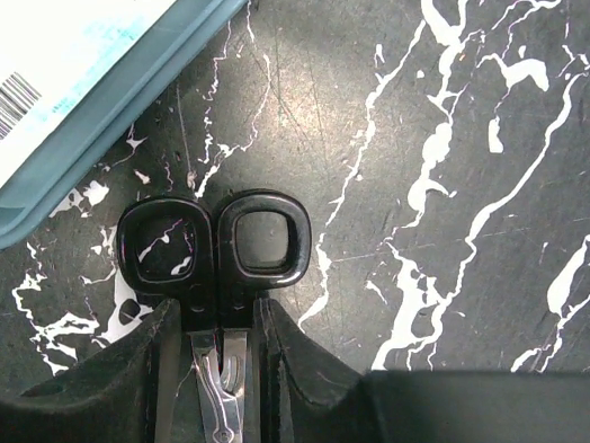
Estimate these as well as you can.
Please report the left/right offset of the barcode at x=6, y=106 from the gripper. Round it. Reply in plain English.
Probably 6 cm to the left.
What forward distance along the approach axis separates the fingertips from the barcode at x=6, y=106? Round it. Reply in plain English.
Approx. 3 cm.
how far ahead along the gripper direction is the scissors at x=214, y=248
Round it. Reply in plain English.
Estimated 1 cm.
